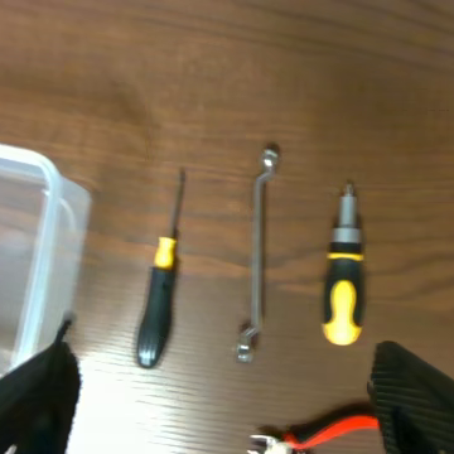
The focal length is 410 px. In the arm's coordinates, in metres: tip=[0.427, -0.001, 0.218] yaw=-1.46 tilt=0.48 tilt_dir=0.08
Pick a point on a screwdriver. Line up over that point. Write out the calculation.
Screwdriver: at (344, 289)
Spot straight below the gripper: (218, 285)
Error right in the image ≈ 0.093 m
Error up in the image ≈ 0.000 m
Image right, in the arm's axes = (cos(yaw), sin(yaw)) = (cos(-1.46), sin(-1.46)) = (0.111, -0.994)
Image up, in the arm's axes = (-sin(yaw), cos(yaw)) = (0.994, 0.111)
Move = error right * image right + error up * image up = 0.093 * (0.111, -0.994) + 0.000 * (0.994, 0.111) = (0.010, -0.092) m
Target = tip + move = (0.427, -0.001) + (0.010, -0.092) = (0.437, -0.093) m
Distance to move = sqrt(0.010^2 + (-0.092)^2) = 0.093 m
Lined up already (within 0.02 m)? 0.093 >= 0.02, so no
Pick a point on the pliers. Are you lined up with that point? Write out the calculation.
Pliers: at (353, 418)
Spot straight below the gripper: (218, 285)
Error right in the image ≈ 0.105 m
Error up in the image ≈ -0.101 m
Image right, in the arm's axes = (cos(yaw), sin(yaw)) = (cos(-1.46), sin(-1.46)) = (0.111, -0.994)
Image up, in the arm's axes = (-sin(yaw), cos(yaw)) = (0.994, 0.111)
Move = error right * image right + error up * image up = 0.105 * (0.111, -0.994) + (-0.101) * (0.994, 0.111) = (-0.089, -0.116) m
Target = tip + move = (0.427, -0.001) + (-0.089, -0.116) = (0.338, -0.117) m
Distance to move = sqrt((-0.089)^2 + (-0.116)^2) = 0.146 m
Lined up (within 0.02 m)? 0.146 >= 0.02, so no
